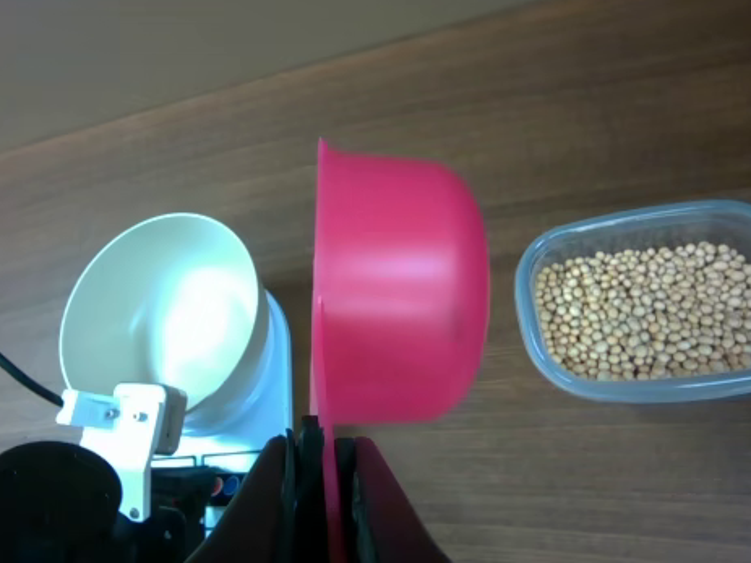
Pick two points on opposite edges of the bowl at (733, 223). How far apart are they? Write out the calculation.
Physical size: about 12.3 cm
Edges: (659, 206), (687, 400)
Size in pixels = sqrt((687 - 659)^2 + (400 - 206)^2) = 196 px
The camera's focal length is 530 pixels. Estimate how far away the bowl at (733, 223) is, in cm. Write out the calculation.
Depth = focal length * physical size / size in pixels = 530 * 12.3 / 196 = 33.3 cm
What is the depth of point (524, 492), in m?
0.361
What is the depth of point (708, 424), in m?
0.345
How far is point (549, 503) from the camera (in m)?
0.354
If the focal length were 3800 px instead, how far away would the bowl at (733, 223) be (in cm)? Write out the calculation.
Depth = focal length * physical size / size in pixels = 3800 * 12.3 / 196 = 238.5 cm
